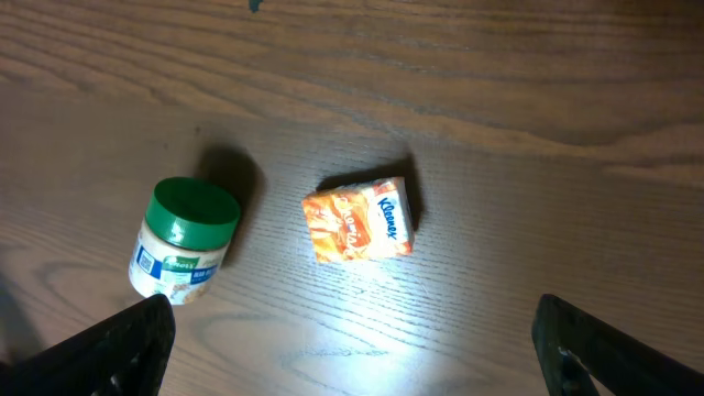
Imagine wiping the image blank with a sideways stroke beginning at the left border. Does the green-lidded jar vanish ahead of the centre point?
Yes

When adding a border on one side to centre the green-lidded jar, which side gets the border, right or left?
Left

